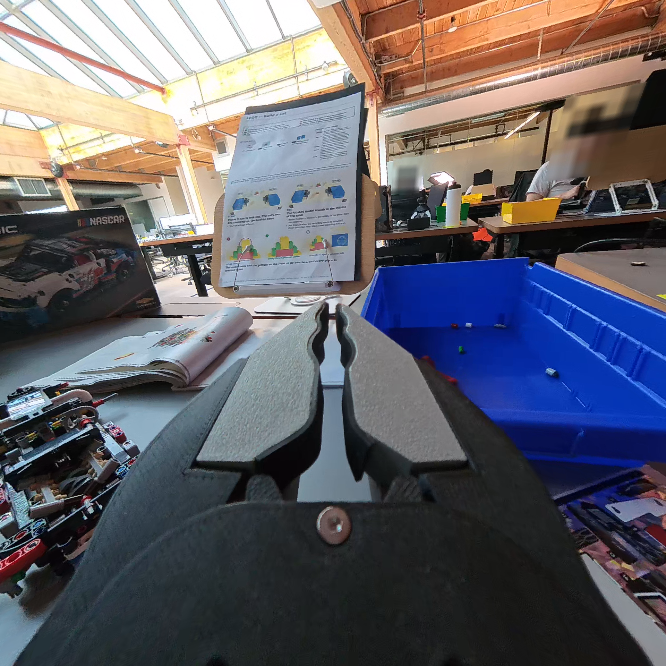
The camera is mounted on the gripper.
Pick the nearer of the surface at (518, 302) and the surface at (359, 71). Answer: Pretty sure it's the surface at (518, 302).
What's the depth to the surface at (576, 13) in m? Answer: 4.14 metres.
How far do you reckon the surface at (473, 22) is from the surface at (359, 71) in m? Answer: Roughly 1.87 metres in a straight line.
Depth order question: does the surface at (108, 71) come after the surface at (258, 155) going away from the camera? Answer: yes
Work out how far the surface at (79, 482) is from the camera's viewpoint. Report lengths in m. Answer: Its depth is about 0.20 metres.
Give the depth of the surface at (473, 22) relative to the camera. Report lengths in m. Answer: The depth is 4.36 metres.
